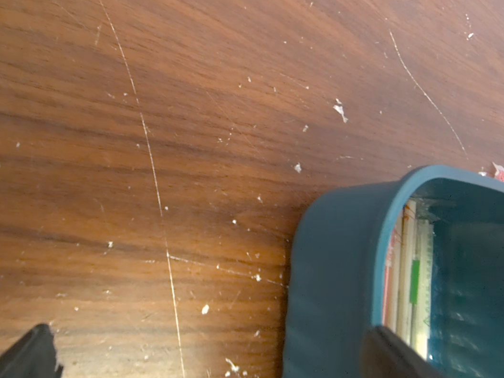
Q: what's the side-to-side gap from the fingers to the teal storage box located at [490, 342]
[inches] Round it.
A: 7 in to the right.
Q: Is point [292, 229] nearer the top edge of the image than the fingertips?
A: Yes.
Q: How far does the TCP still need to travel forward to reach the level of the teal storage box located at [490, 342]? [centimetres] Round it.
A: 7 cm.
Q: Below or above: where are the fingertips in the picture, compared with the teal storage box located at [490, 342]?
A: Above.
